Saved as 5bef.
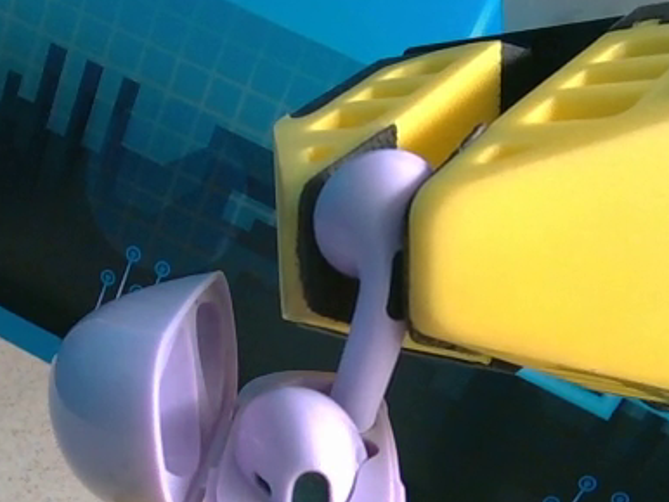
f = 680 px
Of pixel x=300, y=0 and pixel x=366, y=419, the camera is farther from pixel x=300, y=0.
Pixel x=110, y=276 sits 74 cm from the camera.
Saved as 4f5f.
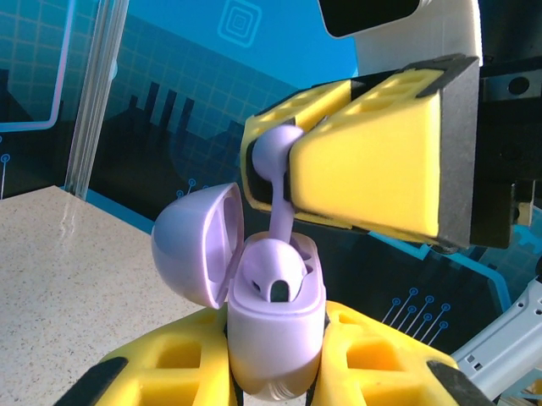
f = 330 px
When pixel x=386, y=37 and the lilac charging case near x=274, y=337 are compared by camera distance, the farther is pixel x=386, y=37.
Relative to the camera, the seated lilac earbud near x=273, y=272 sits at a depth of 6 cm.
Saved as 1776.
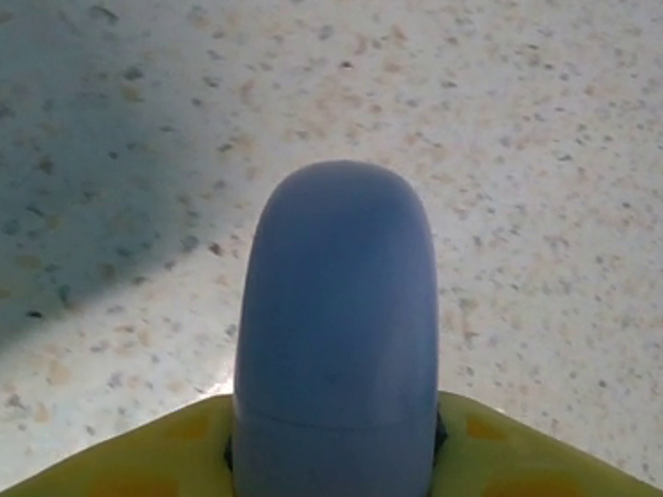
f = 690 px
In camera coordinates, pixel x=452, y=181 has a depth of 17 cm.
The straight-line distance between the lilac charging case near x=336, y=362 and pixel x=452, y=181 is 11 cm.
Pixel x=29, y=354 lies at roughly 11 cm from the camera.
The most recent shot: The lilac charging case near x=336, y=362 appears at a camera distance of 6 cm.
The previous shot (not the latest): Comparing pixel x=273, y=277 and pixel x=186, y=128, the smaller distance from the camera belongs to pixel x=273, y=277.
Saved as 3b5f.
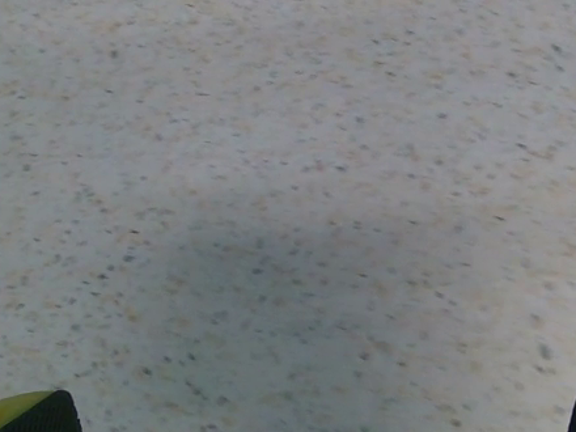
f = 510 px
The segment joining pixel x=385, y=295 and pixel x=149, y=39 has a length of 17 cm.
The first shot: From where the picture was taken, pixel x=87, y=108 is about 70 cm away.
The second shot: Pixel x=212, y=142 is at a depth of 71 cm.
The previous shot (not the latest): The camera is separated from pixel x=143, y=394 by 12 cm.
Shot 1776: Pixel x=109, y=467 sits 7 cm from the camera.
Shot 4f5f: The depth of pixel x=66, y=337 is 44 cm.
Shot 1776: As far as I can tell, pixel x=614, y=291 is 22 cm from the camera.
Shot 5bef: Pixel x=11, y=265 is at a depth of 76 cm.
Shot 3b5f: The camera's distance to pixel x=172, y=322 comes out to 20 cm.
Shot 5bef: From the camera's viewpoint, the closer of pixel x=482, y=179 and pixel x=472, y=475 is pixel x=482, y=179.
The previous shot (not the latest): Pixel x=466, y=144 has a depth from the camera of 17 cm.
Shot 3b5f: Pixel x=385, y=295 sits 19 cm from the camera.
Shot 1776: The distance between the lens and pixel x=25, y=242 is 11 cm.
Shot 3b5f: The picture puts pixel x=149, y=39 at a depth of 26 cm.
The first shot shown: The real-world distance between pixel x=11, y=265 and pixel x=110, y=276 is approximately 13 cm.
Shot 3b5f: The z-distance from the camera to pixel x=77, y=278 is 21 cm.
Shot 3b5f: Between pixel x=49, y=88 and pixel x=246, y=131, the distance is 10 cm.
